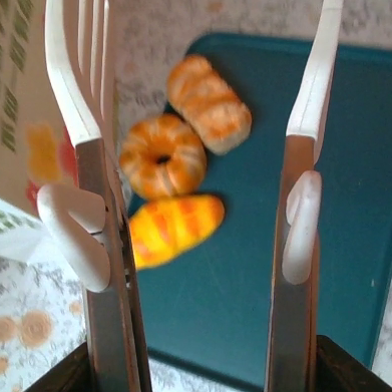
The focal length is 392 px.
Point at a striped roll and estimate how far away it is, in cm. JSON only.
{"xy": [208, 102], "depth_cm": 39.8}
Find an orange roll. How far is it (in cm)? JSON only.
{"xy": [173, 227], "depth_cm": 37.8}
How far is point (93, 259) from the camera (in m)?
0.079
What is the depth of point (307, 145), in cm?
8.9
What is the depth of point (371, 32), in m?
0.438
